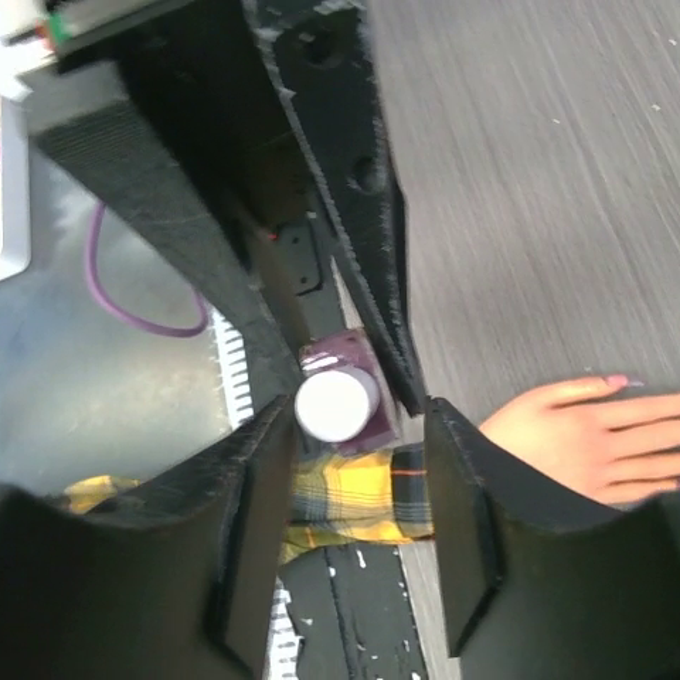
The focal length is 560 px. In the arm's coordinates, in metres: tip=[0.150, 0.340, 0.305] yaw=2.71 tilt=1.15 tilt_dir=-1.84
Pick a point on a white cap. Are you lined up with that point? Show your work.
White cap: at (336, 400)
Going straight down, the gripper lands at: (358, 406)
Error right in the image ≈ 0.007 m (measured parallel to the ground, though from here the point appears left of the landing spot)
Error up in the image ≈ -0.002 m
Image right, in the arm's axes = (cos(yaw), sin(yaw)) = (cos(2.71), sin(2.71)) = (-0.908, 0.418)
Image up, in the arm's axes = (-sin(yaw), cos(yaw)) = (-0.418, -0.908)
Move = error right * image right + error up * image up = 0.007 * (-0.908, 0.418) + (-0.002) * (-0.418, -0.908) = (-0.006, 0.005) m
Target = tip + move = (0.150, 0.340) + (-0.006, 0.005) = (0.144, 0.345) m
Distance to move = sqrt((-0.006)^2 + 0.005^2) = 0.008 m
Lined up (within 0.02 m)? 0.008 < 0.02, so yes
